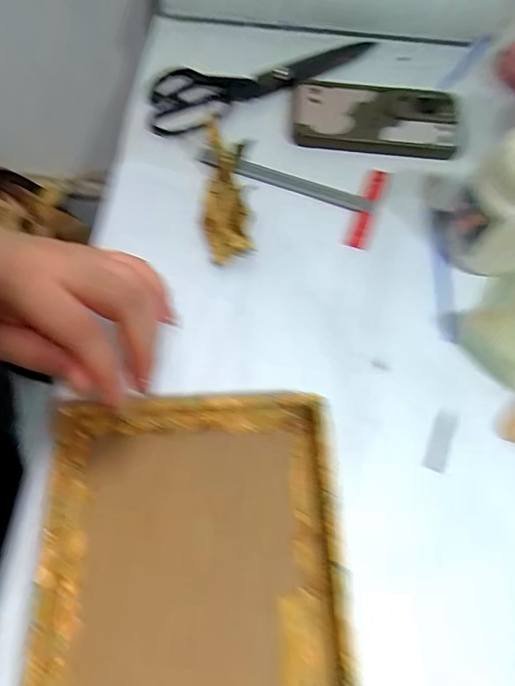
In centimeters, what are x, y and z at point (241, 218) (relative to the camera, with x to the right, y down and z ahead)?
(-1.3, -10.5, 35.6)

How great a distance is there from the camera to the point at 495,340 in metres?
0.31

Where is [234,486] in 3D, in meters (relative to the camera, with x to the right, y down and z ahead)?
(-0.015, 0.095, 0.278)

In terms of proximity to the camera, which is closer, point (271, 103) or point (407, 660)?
point (407, 660)

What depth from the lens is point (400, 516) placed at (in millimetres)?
289

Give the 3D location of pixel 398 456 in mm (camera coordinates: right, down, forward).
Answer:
(100, 81, 298)

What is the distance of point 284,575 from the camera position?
0.26m

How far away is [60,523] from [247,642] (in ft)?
0.44

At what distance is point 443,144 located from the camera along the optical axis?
0.39m

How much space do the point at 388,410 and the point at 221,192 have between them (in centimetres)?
22.5

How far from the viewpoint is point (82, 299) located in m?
0.22

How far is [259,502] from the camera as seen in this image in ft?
0.90

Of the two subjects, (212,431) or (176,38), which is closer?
(212,431)

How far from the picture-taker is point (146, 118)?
0.42 m

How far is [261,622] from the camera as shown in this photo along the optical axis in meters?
0.25

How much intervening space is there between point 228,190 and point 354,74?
213 mm

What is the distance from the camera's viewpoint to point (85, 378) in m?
0.22

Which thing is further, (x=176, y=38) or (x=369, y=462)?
(x=176, y=38)

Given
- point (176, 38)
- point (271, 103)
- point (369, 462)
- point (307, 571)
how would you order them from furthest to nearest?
point (176, 38) > point (271, 103) > point (369, 462) > point (307, 571)

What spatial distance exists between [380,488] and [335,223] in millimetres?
220

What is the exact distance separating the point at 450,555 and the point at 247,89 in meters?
0.43

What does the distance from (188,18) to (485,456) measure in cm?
54.8

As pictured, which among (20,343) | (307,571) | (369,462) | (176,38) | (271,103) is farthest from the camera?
(176,38)
